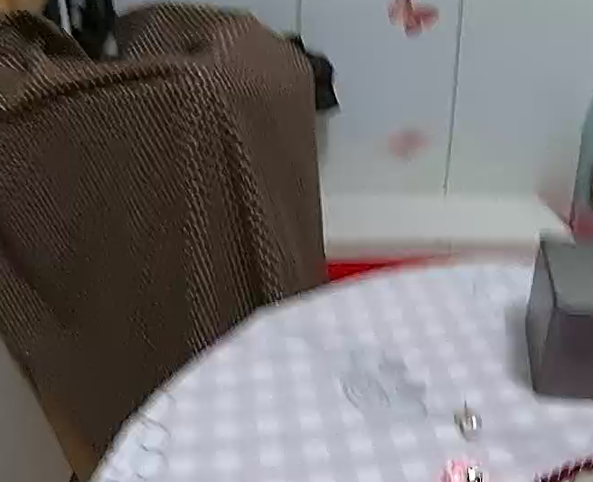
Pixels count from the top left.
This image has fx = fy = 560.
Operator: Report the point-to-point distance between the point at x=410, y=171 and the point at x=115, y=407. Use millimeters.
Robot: 967 mm.
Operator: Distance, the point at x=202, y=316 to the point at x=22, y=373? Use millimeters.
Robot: 430 mm.
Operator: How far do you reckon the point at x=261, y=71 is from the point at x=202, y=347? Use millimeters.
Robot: 409 mm.
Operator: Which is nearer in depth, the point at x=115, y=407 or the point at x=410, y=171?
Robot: The point at x=115, y=407.
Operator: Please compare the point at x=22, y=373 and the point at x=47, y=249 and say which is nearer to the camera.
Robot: The point at x=47, y=249.
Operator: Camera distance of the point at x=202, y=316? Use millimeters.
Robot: 728 mm.
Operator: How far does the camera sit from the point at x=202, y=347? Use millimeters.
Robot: 742 mm.
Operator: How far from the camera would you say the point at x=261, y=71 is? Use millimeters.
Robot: 809 mm.
